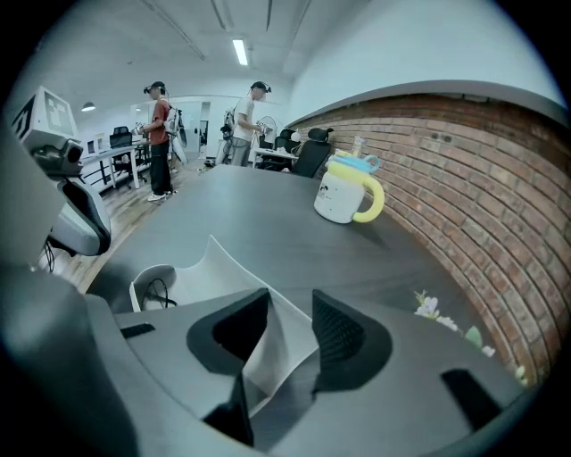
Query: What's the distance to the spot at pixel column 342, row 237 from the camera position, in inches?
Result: 11.1in or so.
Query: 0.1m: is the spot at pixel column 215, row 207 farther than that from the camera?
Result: yep
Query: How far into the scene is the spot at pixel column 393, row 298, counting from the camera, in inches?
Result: Close to 6.5in.
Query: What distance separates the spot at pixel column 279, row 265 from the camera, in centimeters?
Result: It's about 18.6cm away.
